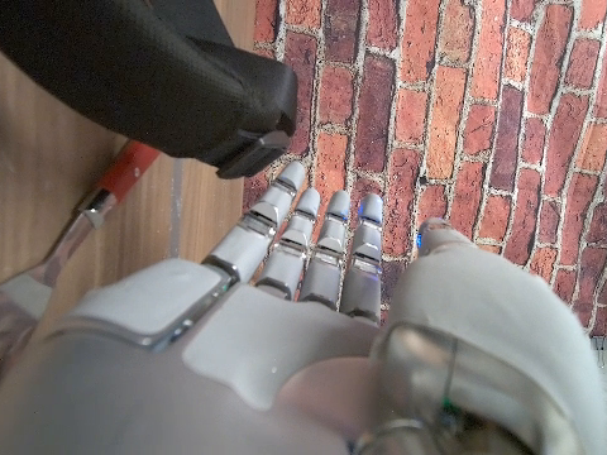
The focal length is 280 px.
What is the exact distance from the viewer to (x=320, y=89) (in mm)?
504

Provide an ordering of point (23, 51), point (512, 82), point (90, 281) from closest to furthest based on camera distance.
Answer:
point (23, 51) → point (90, 281) → point (512, 82)

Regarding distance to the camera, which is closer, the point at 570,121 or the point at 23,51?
the point at 23,51

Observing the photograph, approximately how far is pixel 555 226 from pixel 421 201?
0.315 m

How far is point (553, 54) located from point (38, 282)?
76.8cm

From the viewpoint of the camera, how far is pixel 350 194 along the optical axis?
52.9 centimetres

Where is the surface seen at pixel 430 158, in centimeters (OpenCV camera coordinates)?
(24.6, -12.3, 51.7)

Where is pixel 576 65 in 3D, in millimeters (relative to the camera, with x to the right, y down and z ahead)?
(535, -296, 491)

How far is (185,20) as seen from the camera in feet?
0.434

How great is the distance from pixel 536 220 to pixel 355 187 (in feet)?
1.309

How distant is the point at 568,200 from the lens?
531mm

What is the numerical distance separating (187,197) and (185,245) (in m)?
0.041

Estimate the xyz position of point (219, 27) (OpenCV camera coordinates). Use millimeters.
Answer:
(-39, -88, 144)

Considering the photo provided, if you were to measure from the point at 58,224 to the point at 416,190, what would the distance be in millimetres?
514

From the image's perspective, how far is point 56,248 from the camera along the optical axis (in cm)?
12.8

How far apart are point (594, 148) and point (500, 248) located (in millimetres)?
272

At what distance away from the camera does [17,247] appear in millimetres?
113

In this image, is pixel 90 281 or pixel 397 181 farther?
pixel 397 181

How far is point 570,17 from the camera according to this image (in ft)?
1.579

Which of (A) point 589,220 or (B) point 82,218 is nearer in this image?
(B) point 82,218

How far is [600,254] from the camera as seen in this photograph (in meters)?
0.546

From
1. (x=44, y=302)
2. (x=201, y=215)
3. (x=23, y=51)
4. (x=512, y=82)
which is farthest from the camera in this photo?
(x=512, y=82)

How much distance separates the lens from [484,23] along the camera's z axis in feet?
1.584
